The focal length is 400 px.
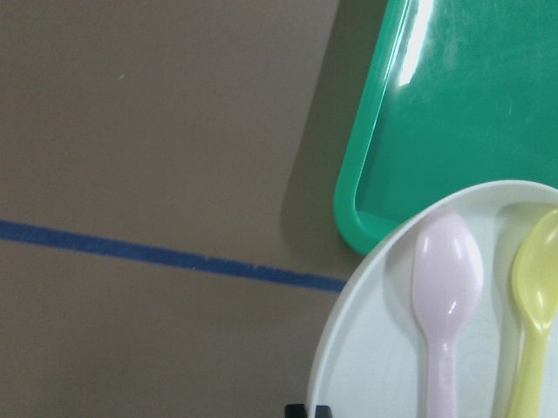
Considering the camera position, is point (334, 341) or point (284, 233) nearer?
point (334, 341)

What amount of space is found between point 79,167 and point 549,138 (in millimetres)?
351

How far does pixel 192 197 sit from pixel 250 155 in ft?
0.148

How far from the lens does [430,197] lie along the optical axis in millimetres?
299

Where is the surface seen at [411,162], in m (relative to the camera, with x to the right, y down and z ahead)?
(0.096, -0.035, 0.292)

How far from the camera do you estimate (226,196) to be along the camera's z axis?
255mm

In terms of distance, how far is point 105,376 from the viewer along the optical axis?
0.246 m

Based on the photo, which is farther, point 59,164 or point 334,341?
point 59,164

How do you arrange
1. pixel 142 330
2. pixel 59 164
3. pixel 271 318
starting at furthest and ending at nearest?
1. pixel 271 318
2. pixel 142 330
3. pixel 59 164

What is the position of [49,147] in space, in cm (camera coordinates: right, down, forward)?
(-12.5, -3.5, 22.0)

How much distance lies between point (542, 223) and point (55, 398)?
0.276 meters

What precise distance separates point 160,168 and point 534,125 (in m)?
0.291

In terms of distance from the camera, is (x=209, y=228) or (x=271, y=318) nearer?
(x=209, y=228)

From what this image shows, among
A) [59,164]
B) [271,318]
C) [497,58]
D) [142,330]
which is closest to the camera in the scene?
[59,164]

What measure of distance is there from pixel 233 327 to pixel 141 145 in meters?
0.130

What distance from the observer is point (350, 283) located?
16.1 centimetres

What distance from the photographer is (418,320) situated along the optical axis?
16.8 cm

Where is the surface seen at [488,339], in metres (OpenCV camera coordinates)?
(0.094, 0.057, 0.180)

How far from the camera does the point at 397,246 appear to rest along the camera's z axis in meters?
0.163

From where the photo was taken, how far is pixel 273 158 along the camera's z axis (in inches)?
10.31

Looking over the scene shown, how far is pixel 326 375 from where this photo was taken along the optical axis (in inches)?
6.02

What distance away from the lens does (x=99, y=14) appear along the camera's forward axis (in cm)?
22.0

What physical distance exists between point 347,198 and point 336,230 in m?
0.036
